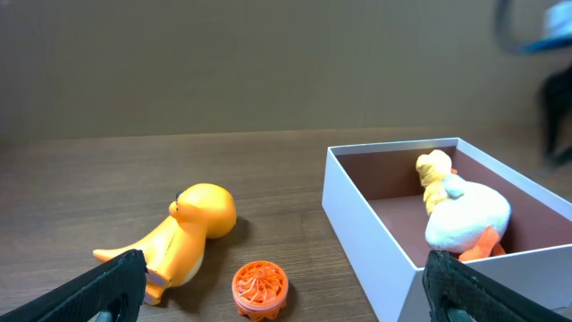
fingertips to the box located at (541,238), forward component along the gripper's pointing direction only in centimetres?
Answer:
Roughly 15.9 cm.
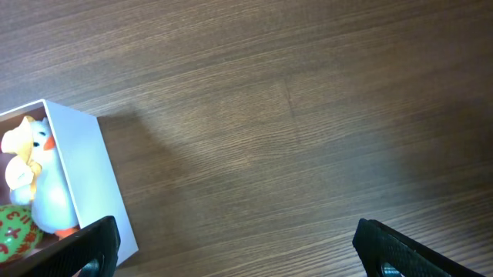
fingertips to the box located at (88,170), forward component along the gripper's pointing direction only in centimetres?
Answer:
Roughly 16.7 cm.
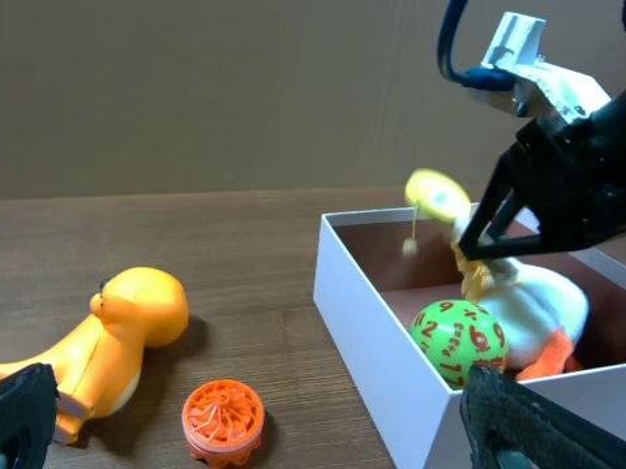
fingertips to the white duck located at (535,300), forward component along the gripper's pointing direction only in centimetres?
Answer:
Roughly 18.2 cm.
